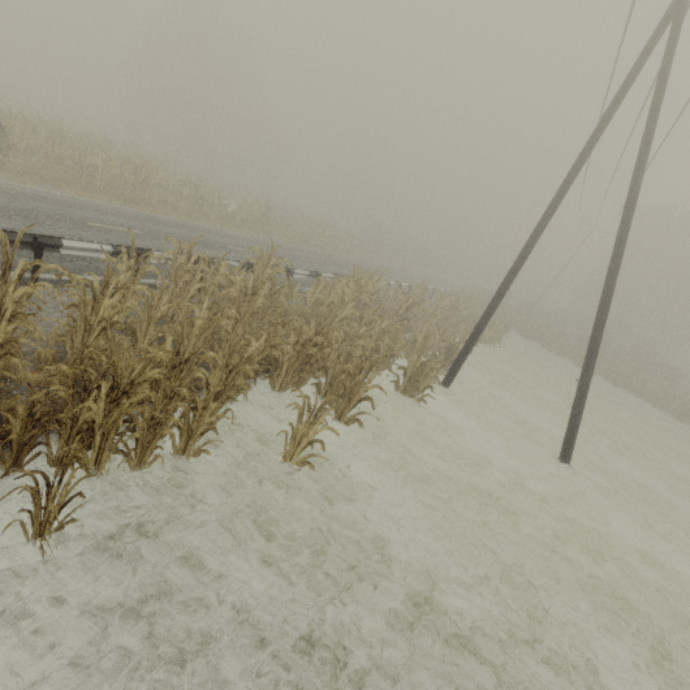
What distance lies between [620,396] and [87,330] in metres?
34.1

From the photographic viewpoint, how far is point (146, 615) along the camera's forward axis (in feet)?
12.2

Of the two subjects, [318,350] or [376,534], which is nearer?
[376,534]

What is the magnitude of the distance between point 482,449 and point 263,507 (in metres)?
7.20

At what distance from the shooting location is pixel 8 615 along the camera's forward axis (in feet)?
10.5

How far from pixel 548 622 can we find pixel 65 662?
6169 mm

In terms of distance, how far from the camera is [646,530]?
35.9 ft

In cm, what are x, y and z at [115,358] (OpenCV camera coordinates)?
(-231, 14, 402)

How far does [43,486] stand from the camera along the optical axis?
433cm

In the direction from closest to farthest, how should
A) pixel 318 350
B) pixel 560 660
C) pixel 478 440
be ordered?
pixel 560 660 → pixel 318 350 → pixel 478 440

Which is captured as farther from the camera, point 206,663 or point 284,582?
point 284,582

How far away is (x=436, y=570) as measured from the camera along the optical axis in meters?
6.09

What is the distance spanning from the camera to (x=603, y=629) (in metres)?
6.60

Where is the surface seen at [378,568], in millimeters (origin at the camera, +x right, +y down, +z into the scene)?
(428, 3010, 5600)

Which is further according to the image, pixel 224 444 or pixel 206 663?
pixel 224 444

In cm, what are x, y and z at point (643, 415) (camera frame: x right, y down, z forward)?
(1892, 455, 2787)

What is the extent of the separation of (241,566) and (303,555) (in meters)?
0.88

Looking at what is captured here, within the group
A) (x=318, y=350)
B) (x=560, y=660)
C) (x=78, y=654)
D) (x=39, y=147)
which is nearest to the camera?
(x=78, y=654)

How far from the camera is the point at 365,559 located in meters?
5.64

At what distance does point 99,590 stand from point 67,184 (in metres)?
16.9
